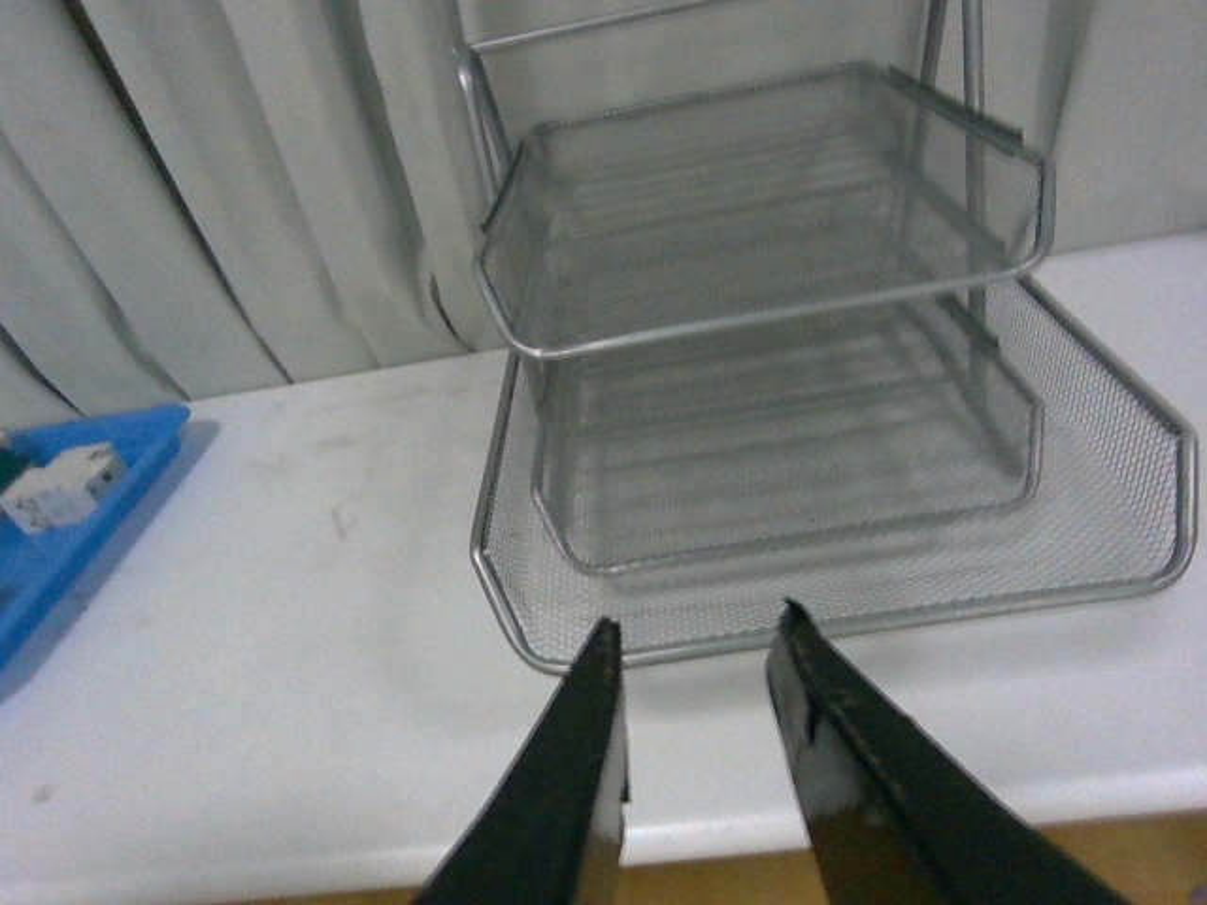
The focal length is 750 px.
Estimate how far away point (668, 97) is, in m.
0.573
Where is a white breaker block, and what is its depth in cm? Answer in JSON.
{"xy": [57, 494], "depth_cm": 56.5}
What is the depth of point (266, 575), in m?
0.501
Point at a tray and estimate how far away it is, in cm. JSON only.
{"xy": [764, 202], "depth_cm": 61.4}
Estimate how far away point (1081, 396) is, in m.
0.321
